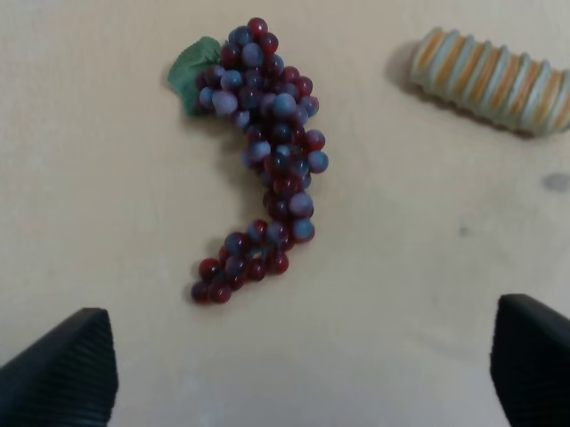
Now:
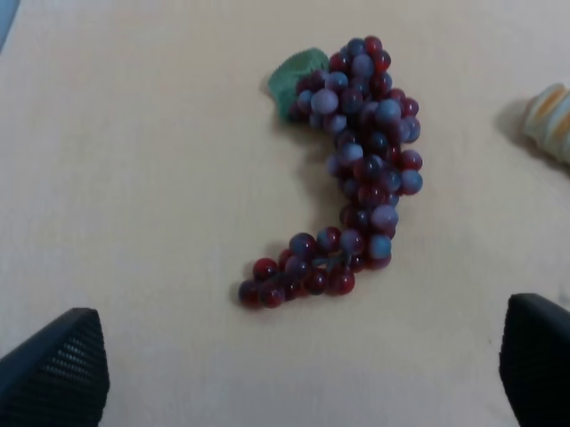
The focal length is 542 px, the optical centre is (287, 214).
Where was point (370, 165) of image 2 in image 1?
[278, 161]
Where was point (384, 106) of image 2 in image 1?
[279, 100]
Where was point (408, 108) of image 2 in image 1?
[302, 87]
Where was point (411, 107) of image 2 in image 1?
[305, 85]
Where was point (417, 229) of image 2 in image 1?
[332, 197]
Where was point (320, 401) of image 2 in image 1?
[280, 368]
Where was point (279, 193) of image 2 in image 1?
[205, 190]
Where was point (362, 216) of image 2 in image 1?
[282, 206]
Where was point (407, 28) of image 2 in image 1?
out of view
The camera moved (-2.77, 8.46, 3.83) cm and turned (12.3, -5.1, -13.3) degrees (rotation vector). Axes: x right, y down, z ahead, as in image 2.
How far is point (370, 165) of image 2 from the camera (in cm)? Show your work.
In image 1: (278, 161)
Lens distortion: small
Without the rotation = (278, 161) rotated by (-12.3, 5.1, 13.3) degrees = (325, 282)
Disparity in y = 282 - 165 = 117 px
Pixels from centre = 282 - 214 = 68 px
Depth = (focal length * move down - pixels from centre * move ahead) / disparity = (542 * 8.46 - 68 * 3.83) / 117 = (4585.32 - 260.44) / 117 = 4324.88 / 117 = 37.0 cm
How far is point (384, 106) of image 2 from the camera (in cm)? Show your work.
In image 1: (279, 100)
Lens distortion: small
Without the rotation = (279, 100) rotated by (-12.3, 5.1, 13.3) degrees = (339, 224)
Disparity in y = 224 - 106 = 118 px
Pixels from centre = 224 - 214 = 10 px
Depth = (focal length * move down - pixels from centre * move ahead) / disparity = (542 * 8.46 - 10 * 3.83) / 118 = (4585.32 - 38.3) / 118 = 4547.02 / 118 = 38.5 cm
